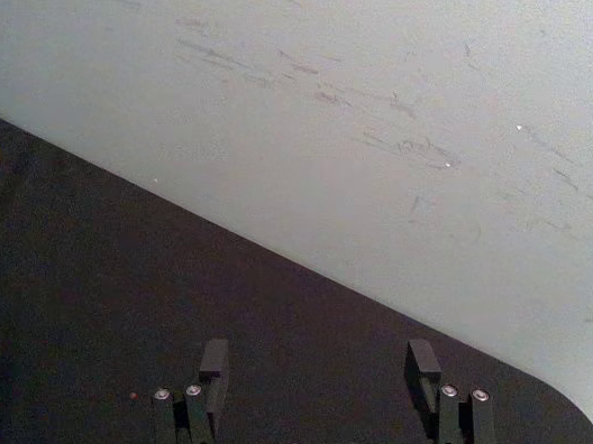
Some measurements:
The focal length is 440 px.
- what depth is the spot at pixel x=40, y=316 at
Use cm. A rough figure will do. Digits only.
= 30
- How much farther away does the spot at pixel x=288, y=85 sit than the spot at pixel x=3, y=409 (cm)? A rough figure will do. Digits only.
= 14
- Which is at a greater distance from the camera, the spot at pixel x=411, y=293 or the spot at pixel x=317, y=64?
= spot at pixel x=411, y=293
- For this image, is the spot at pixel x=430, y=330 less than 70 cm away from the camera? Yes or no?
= Yes.
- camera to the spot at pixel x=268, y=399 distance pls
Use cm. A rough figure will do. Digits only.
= 32
